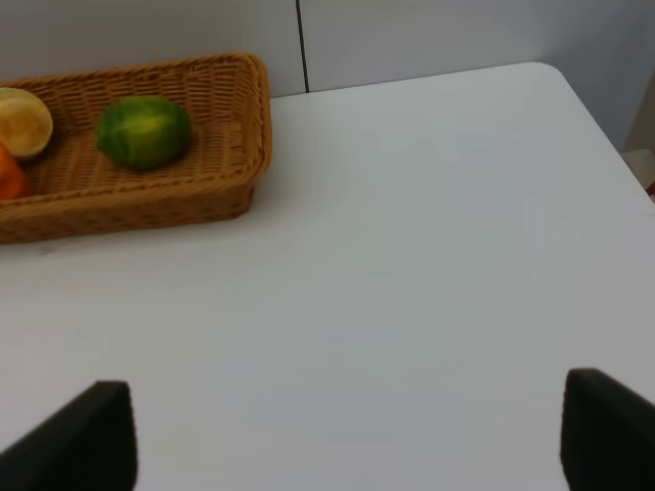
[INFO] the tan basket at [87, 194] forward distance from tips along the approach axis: 37.9 centimetres
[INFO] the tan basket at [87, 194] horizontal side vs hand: Left
